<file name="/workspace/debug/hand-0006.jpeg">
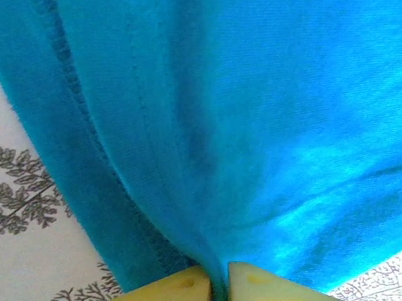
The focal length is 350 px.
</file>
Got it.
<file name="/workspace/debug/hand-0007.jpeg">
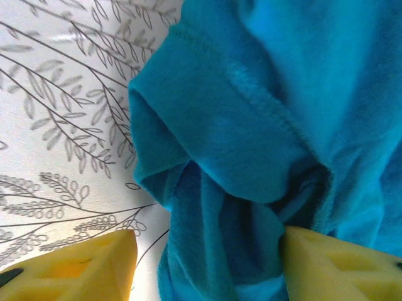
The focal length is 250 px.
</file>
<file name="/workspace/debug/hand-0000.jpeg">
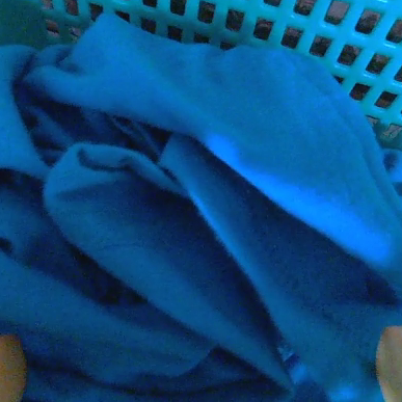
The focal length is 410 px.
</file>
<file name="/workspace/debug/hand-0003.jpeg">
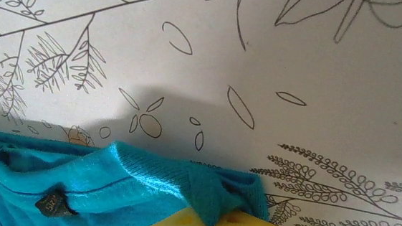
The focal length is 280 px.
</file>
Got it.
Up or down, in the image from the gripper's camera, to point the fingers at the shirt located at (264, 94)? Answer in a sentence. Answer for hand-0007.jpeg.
Nudge it up.
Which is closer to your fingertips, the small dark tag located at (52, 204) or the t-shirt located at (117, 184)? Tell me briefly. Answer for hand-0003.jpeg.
The t-shirt.
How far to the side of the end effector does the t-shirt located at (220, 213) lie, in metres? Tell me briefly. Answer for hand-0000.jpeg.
About 0.004 m to the right.
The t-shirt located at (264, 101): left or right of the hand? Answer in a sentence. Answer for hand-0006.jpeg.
Pretty sure it's right.
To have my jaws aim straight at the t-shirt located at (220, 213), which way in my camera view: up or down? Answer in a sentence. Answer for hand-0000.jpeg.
Move the hand up.
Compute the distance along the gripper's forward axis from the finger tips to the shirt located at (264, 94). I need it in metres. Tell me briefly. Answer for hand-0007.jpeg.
0.006 m from the fingertips.
